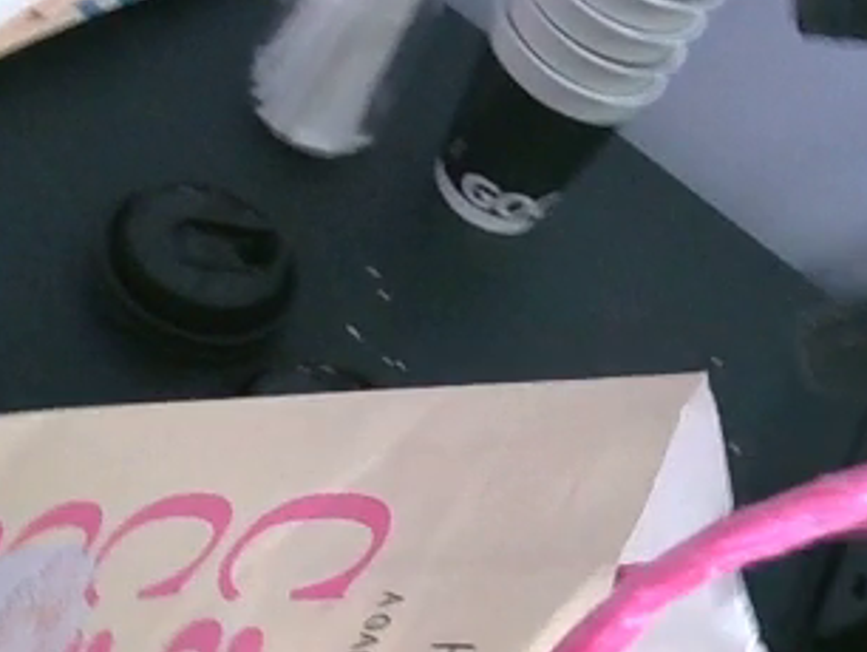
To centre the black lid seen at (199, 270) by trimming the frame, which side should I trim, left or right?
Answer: right
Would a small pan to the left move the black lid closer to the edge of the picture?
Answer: no
